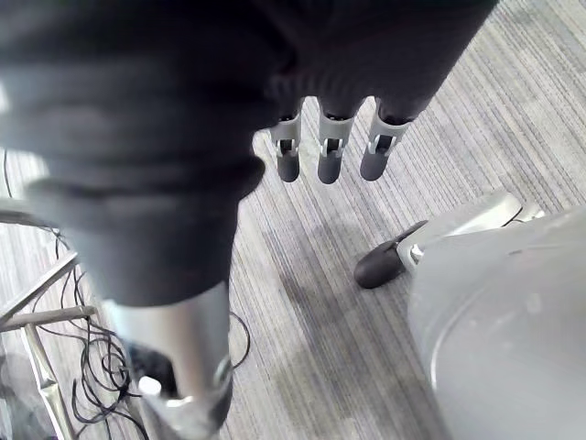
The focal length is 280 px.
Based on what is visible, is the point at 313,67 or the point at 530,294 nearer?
the point at 313,67

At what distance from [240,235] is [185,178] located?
0.594 meters

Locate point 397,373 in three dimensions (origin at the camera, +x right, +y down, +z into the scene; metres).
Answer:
(0.213, 0.271, 0.523)

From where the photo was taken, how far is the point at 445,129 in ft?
1.766

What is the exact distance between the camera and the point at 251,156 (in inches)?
2.49

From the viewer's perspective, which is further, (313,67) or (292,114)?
(292,114)

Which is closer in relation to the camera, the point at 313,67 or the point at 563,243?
the point at 313,67

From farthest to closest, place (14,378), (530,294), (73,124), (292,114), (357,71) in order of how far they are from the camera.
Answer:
(14,378) → (530,294) → (292,114) → (357,71) → (73,124)

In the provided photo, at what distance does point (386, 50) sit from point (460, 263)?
19.7cm

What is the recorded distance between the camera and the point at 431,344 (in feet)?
0.624

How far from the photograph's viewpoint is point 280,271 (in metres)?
0.609

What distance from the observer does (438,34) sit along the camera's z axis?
0.061 meters

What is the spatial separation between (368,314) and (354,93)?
0.527 m

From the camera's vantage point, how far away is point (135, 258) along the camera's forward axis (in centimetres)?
6.4

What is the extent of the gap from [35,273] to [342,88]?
96.6cm

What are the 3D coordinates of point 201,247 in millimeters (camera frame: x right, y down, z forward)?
(-20, 4, 68)

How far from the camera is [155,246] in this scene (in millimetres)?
63

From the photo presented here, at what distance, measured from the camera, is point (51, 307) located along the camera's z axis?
0.767 meters

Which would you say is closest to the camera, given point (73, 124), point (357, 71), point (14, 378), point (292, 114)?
point (73, 124)

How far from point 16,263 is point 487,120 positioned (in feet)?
3.921

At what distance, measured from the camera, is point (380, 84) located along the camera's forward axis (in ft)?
0.266

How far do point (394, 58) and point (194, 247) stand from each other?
0.066 m

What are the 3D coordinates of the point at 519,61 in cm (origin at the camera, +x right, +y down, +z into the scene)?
(43.3, -31.1, 50.2)
